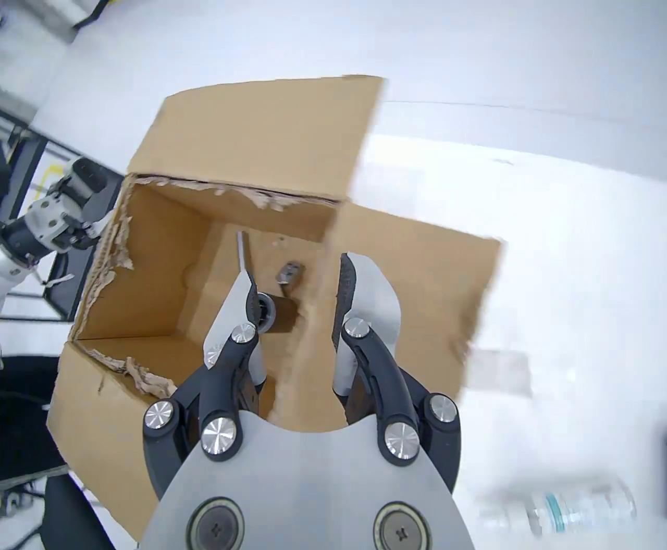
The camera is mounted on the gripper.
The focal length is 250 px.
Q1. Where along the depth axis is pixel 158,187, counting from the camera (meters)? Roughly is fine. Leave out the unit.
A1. 0.32

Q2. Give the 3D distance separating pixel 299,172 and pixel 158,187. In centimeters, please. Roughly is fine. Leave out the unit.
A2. 22

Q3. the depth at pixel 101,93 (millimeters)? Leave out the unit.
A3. 2204

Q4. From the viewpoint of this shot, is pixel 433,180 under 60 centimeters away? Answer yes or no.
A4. yes

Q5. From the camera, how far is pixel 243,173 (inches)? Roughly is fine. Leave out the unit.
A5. 9

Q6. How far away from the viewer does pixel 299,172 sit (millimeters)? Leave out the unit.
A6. 213

